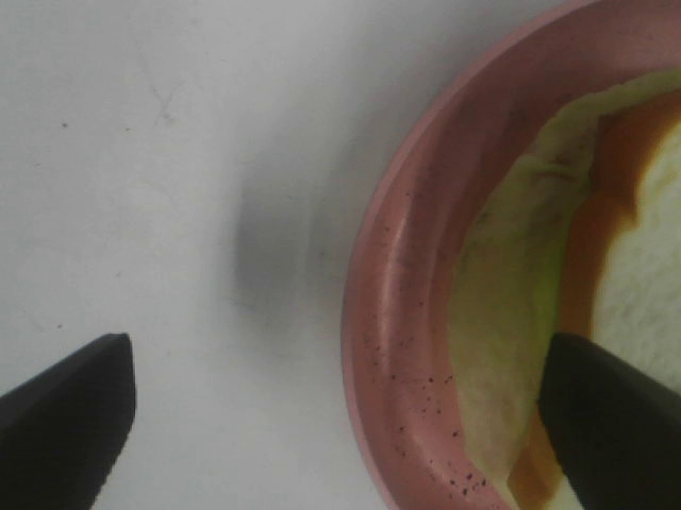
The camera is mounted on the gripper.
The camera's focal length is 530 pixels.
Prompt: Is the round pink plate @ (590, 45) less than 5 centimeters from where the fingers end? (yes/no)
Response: No

